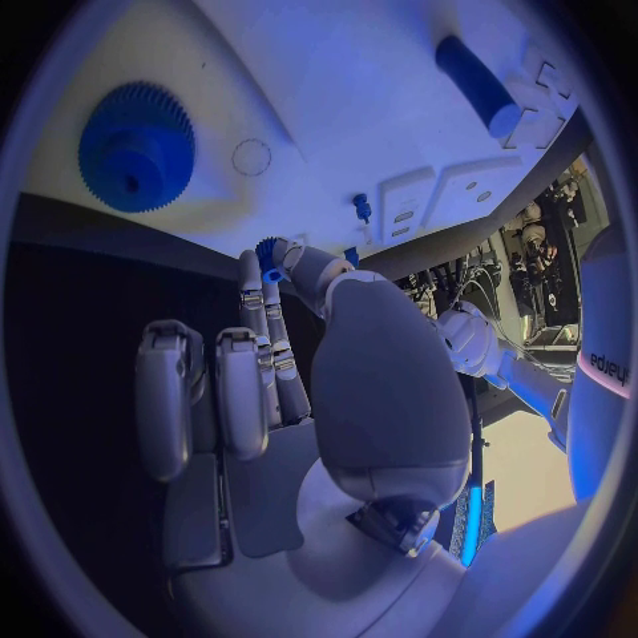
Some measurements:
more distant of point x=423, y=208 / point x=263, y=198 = point x=423, y=208
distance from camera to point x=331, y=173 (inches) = 5
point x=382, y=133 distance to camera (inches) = 3
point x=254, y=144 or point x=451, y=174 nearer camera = point x=254, y=144
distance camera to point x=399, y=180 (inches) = 5
